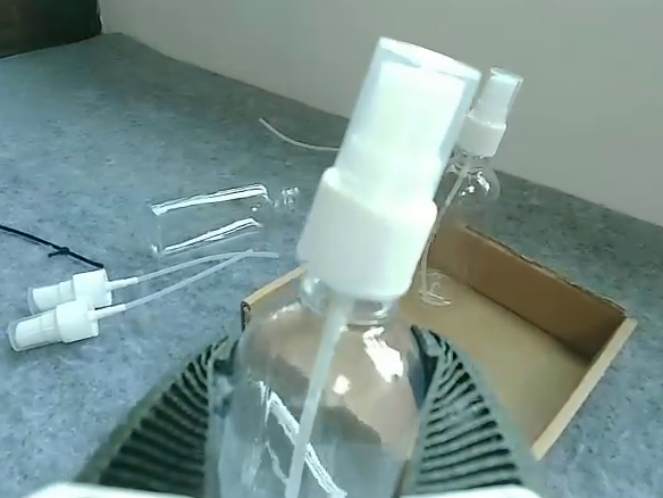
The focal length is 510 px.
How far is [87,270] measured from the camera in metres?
0.34

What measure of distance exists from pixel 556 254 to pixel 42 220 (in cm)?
38.0

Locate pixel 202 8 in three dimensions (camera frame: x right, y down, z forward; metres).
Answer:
(-0.147, -0.274, 0.586)

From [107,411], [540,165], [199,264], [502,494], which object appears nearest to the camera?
[502,494]

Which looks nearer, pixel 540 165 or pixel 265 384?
pixel 265 384

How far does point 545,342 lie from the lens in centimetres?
31.0

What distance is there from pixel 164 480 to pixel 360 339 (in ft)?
0.13

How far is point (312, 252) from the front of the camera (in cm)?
9.1

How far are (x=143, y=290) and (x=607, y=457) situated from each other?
278mm

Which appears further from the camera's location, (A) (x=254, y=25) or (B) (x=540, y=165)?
(A) (x=254, y=25)

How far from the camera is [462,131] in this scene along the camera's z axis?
26.8cm

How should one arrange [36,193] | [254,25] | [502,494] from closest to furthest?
[502,494], [36,193], [254,25]

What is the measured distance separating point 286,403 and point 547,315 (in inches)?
10.11

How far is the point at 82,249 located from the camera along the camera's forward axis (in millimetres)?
354

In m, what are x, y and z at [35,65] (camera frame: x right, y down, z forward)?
(-0.342, -0.212, 0.596)

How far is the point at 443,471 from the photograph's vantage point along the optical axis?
81mm

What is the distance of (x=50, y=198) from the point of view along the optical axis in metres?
0.40

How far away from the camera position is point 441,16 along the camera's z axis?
44.4 centimetres

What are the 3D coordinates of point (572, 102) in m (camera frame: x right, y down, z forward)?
(0.199, -0.120, 0.419)

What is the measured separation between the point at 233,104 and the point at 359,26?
0.16m

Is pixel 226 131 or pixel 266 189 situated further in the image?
pixel 226 131

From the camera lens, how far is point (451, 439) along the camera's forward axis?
8.6 centimetres

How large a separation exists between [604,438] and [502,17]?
326 millimetres
